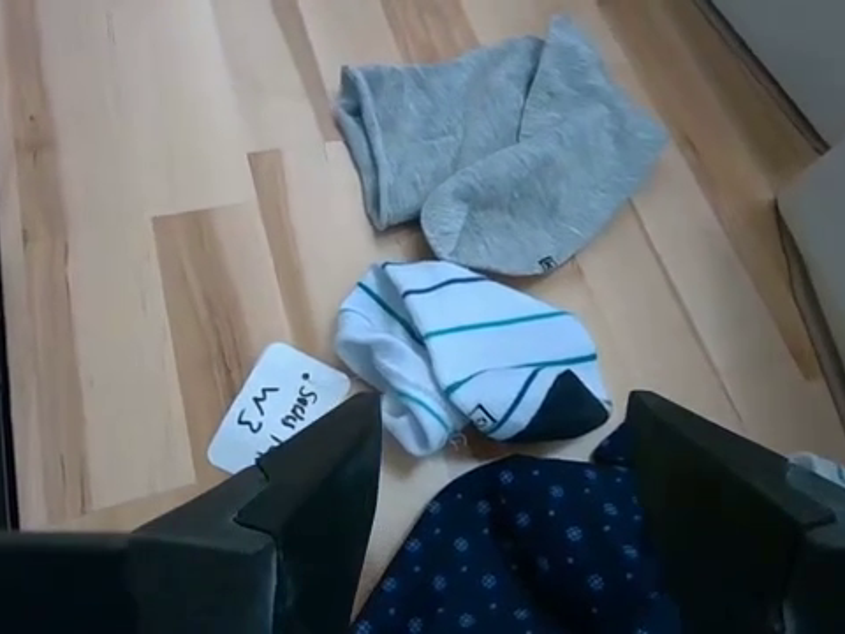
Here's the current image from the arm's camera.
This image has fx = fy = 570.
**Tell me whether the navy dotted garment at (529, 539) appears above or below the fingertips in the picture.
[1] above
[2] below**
2

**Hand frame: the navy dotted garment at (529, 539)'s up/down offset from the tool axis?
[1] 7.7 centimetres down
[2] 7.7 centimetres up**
1

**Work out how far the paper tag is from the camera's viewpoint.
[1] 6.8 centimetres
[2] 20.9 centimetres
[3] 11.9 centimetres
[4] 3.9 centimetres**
2

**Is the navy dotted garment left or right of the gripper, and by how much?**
1.6 centimetres right

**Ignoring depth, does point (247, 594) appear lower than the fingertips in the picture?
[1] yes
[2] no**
1

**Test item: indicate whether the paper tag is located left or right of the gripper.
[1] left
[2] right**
1

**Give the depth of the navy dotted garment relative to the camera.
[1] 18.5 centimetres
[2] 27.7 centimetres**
1

